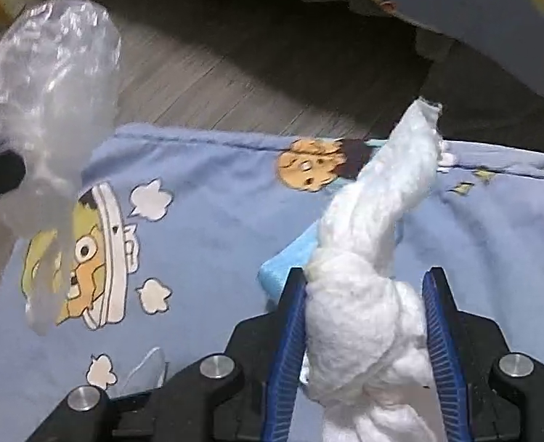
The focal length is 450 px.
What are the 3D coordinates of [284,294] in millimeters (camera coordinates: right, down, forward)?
(3, 18, 110)

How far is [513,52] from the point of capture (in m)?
0.42

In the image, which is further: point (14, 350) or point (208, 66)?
point (208, 66)

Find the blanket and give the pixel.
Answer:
(228, 209)

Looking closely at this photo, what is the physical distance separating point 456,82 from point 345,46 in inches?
10.42

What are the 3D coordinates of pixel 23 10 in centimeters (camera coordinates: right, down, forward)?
(-98.3, -73.3, 136.3)

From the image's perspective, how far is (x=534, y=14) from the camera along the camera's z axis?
1.202 ft

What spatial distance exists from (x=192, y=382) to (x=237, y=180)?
30.9 centimetres

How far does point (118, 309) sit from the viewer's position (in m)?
0.35

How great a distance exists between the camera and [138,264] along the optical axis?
0.37 meters

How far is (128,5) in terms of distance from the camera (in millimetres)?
1067

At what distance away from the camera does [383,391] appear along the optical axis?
10.8cm

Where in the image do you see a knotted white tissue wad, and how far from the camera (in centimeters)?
(373, 326), 10.5 centimeters

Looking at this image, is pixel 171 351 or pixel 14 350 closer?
pixel 171 351

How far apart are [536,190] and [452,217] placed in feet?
0.23

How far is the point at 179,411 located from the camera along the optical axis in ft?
0.24

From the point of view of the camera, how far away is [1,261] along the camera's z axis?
76.9cm

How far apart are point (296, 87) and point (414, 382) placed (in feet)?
2.30

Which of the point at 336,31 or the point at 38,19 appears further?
the point at 336,31
